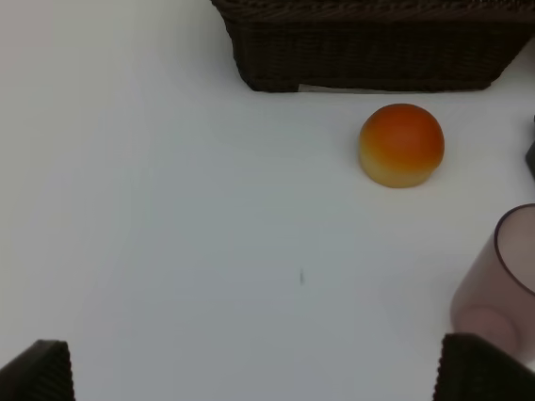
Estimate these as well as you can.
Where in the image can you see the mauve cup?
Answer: (502, 279)
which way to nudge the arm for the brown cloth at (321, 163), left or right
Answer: I don't see the brown cloth anywhere in the frame.
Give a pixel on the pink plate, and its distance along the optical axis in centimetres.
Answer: This image doesn't seem to have a pink plate in it.
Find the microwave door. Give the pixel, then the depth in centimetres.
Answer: I don't see the microwave door anywhere in the frame.
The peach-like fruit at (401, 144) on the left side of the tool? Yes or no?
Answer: No
